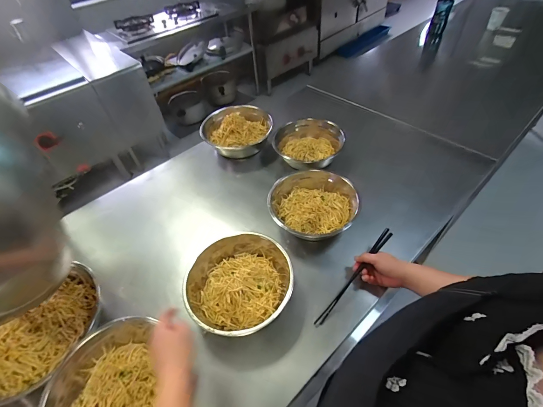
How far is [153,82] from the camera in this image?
213.1cm

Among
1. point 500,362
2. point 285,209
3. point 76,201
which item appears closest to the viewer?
point 500,362

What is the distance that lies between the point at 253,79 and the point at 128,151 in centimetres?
138.2

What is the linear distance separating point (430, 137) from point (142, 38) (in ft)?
6.488

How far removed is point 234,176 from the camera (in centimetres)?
91.3

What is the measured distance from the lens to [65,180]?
166.1cm

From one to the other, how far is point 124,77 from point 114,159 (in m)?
0.591

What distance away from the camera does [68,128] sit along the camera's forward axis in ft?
4.935

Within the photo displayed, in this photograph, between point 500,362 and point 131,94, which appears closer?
point 500,362

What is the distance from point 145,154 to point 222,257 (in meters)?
1.683

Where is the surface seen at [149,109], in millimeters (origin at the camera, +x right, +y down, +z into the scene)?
(-807, -625, 1836)

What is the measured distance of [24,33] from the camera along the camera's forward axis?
1762 mm

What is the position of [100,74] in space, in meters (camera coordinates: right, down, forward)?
(-1.378, -1.041, 2.229)

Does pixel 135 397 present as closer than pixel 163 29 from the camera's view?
Yes

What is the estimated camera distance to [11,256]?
1.197 feet

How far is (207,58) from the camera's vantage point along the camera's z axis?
7.773 ft

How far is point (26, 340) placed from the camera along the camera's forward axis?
0.526m

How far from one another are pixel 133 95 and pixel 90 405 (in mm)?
1636

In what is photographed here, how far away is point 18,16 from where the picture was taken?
170.5cm

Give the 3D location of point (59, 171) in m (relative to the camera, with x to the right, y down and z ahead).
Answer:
(-1.233, -0.188, 1.612)

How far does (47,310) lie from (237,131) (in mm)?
674

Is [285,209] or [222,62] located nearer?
[285,209]

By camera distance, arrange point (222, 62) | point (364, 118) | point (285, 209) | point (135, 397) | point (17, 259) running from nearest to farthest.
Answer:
point (17, 259), point (135, 397), point (285, 209), point (364, 118), point (222, 62)
